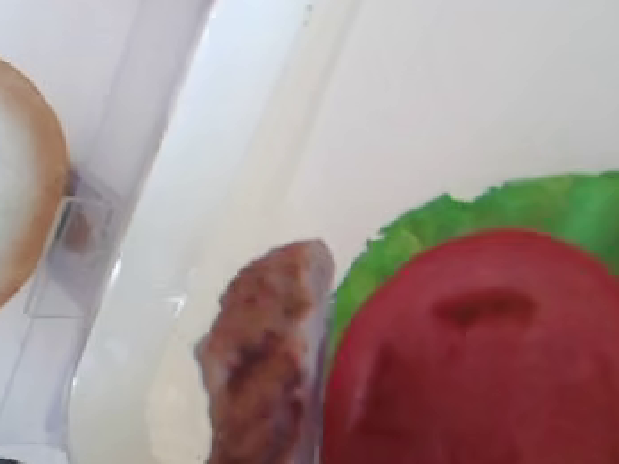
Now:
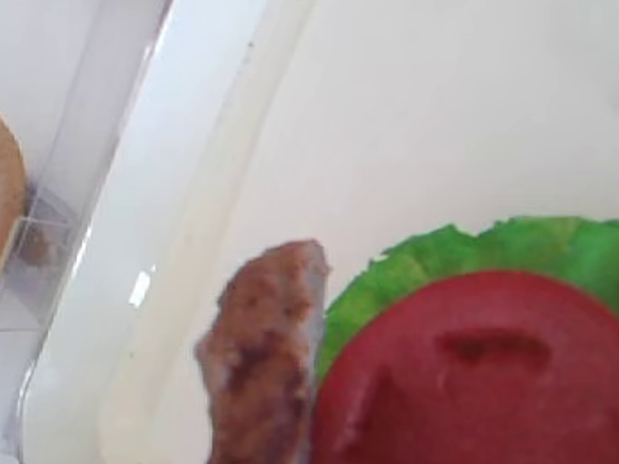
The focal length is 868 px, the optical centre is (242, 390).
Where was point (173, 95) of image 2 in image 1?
[226, 65]
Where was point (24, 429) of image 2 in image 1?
[70, 419]
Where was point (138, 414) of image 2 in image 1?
[188, 403]
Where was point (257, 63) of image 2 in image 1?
[315, 29]
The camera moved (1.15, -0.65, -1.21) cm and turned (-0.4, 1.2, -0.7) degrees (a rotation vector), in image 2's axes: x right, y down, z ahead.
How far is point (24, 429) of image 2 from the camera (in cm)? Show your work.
In image 1: (70, 419)
Lens distortion: small
Corrected for the turn = (70, 419) rotated by (0.4, -1.2, 0.7) degrees = (51, 411)
Disparity in x = 51 - 24 = 27 px
Pixels from centre = 51 - 242 = -191 px
Depth = (focal length · move right - pixels from centre · move ahead) / disparity = (868 · 1.15 - (-191) · (-1.21)) / 27 = (998.2 - 231.11) / 27 = 767.09 / 27 = 28.4 cm
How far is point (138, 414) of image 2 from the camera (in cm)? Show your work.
In image 1: (188, 403)
Lens distortion: small
Corrected for the turn = (188, 403) rotated by (0.4, -1.2, 0.7) degrees = (170, 396)
Disparity in x = 170 - 138 = 32 px
Pixels from centre = 170 - 242 = -72 px
Depth = (focal length · move right - pixels from centre · move ahead) / disparity = (868 · 1.15 - (-72) · (-1.21)) / 32 = (998.2 - 87.12) / 32 = 911.08 / 32 = 28.5 cm
